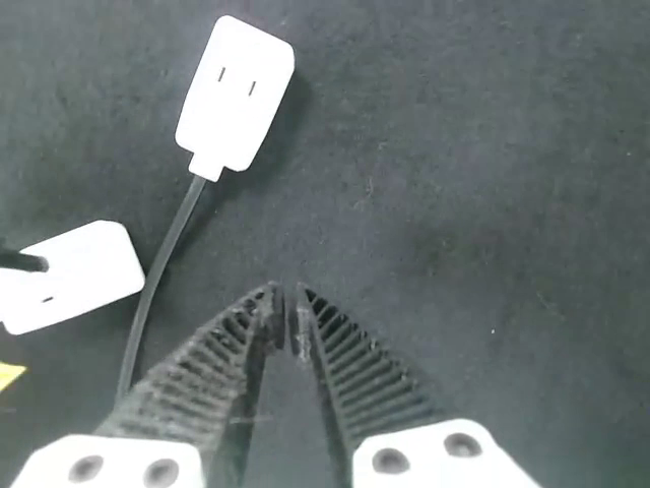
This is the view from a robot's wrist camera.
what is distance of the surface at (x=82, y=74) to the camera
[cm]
18.4 centimetres

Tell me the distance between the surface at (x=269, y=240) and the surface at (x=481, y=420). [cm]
11.6 centimetres

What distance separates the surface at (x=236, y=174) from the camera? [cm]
18.7 centimetres

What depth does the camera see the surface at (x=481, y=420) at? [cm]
19.4 centimetres

